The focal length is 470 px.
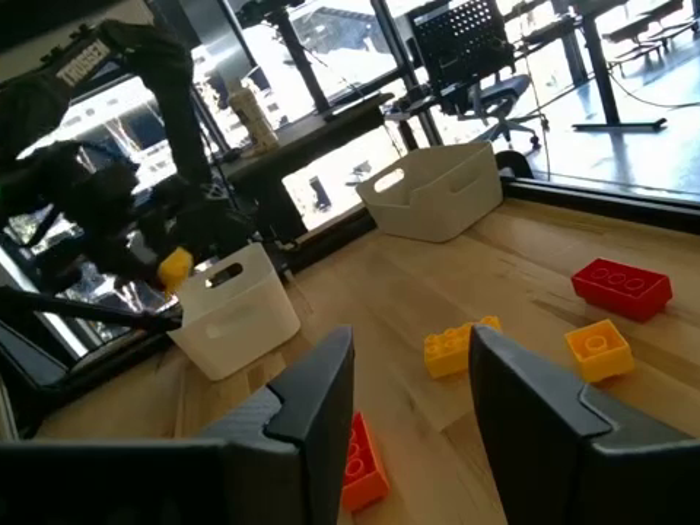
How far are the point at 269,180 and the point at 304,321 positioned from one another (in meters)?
0.611

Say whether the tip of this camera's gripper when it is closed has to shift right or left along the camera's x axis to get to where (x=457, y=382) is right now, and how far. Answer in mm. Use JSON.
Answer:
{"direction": "right", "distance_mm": 68}

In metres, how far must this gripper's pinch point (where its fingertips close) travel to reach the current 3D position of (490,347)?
0.022

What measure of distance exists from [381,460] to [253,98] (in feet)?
3.290

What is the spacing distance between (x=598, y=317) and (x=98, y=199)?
49.9cm

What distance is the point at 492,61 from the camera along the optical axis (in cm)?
251.3

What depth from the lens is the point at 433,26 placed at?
236.5 centimetres

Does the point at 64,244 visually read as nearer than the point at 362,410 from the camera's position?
No

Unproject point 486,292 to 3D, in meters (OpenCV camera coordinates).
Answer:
(0.134, 0.029, 0.458)

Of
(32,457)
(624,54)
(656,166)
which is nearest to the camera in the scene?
(32,457)

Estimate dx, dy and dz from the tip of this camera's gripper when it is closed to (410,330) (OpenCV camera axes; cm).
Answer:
(4.4, 4.7, 35.1)

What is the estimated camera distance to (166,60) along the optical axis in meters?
0.691

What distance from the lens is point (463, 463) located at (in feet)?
0.972

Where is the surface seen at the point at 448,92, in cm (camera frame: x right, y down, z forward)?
(53.0, -90.9, 250.6)

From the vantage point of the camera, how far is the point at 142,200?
551 mm

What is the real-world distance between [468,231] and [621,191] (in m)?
0.184

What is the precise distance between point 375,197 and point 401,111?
1905mm

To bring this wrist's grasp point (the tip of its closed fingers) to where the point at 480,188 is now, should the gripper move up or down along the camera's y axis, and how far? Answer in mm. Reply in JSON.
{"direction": "up", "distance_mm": 114}

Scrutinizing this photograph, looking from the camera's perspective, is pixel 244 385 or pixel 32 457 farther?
pixel 244 385

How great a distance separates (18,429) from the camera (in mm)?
682

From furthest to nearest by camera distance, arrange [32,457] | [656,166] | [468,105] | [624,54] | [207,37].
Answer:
[624,54], [468,105], [207,37], [656,166], [32,457]

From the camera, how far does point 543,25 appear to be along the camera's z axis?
2.598 m

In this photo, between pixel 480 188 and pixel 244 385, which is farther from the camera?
pixel 480 188

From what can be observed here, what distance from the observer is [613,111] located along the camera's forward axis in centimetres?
294.0

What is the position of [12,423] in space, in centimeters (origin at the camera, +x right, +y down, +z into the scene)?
(-44.6, 21.3, 64.2)

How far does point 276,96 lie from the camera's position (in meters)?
2.673

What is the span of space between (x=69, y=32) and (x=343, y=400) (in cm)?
351.9
